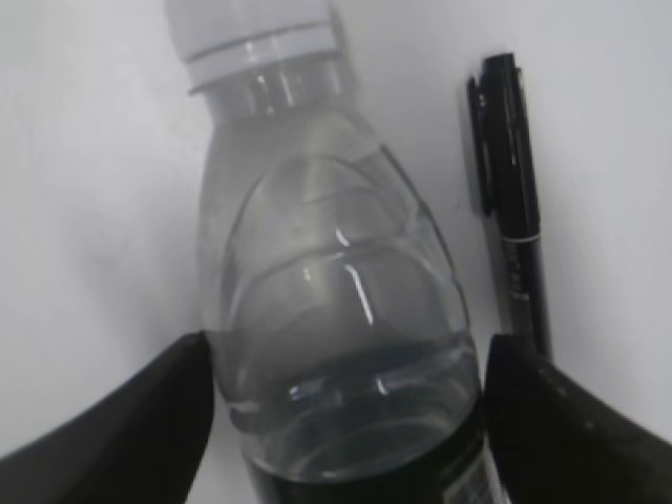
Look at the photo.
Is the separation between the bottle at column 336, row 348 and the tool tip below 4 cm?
Yes
